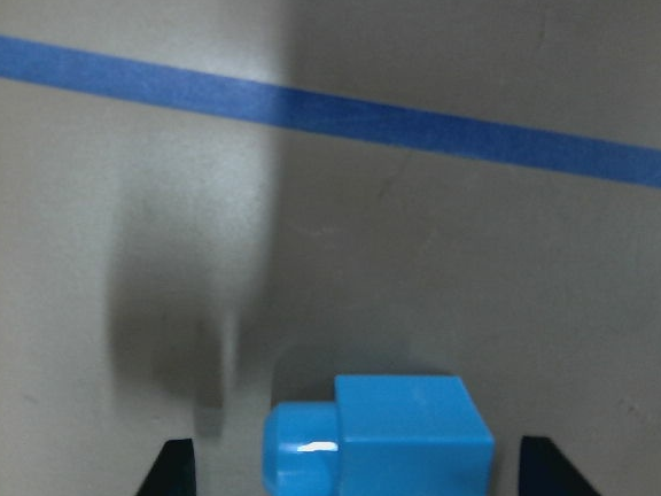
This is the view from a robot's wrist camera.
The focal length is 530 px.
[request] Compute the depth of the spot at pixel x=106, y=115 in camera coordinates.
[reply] around 13.3 centimeters
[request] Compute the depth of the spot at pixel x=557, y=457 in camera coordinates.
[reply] around 13.1 centimeters
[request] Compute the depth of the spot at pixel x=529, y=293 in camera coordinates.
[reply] around 15.4 centimeters
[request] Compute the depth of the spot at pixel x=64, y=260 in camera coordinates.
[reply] around 14.3 centimeters
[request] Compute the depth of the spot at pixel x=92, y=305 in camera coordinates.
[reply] around 14.8 centimeters
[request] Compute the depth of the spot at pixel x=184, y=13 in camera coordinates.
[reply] around 12.7 centimeters
